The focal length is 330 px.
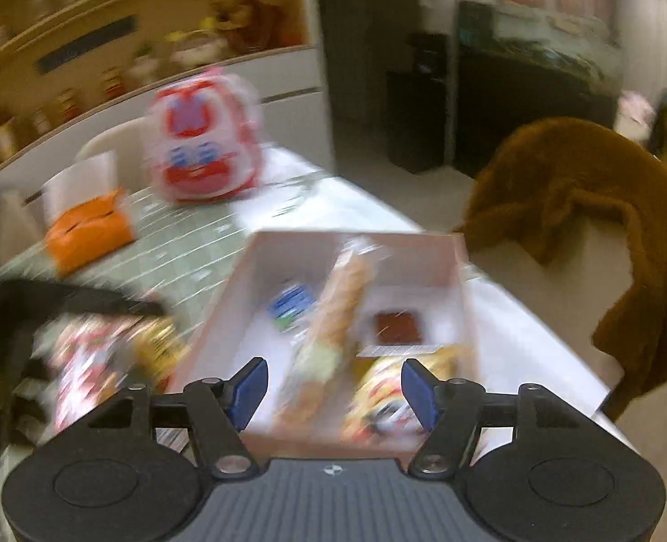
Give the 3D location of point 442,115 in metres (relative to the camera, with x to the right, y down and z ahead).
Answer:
(0.777, -1.115, 2.156)

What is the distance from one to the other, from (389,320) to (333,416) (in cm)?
9.7

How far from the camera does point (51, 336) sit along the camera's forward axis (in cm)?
33.1

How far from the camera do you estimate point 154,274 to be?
0.404 metres

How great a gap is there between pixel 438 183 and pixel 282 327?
6.988ft

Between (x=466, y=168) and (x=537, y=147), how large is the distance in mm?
1865

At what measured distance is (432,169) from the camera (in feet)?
7.739

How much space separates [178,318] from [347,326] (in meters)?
0.199

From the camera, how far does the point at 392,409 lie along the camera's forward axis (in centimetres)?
21.0

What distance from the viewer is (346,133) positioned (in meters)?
2.985

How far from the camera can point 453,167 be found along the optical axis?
2.345m

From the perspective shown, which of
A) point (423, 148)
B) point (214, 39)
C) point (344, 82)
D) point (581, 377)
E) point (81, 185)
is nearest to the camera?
point (581, 377)

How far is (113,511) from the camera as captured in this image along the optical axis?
0.113 feet

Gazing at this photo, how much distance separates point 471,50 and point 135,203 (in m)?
2.092

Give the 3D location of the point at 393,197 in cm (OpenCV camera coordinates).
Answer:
(37.6, -46.8, 208.4)

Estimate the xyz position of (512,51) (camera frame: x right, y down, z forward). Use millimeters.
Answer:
(1053, -1315, 1486)

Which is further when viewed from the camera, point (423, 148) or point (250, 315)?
point (423, 148)

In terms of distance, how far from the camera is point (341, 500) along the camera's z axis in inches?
1.81

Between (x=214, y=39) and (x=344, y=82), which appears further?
(x=344, y=82)

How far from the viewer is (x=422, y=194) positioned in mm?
2089

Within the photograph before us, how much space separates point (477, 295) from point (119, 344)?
0.361m

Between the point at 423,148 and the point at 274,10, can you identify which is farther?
the point at 423,148

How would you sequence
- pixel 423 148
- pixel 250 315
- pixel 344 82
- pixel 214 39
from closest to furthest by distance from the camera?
1. pixel 250 315
2. pixel 214 39
3. pixel 423 148
4. pixel 344 82
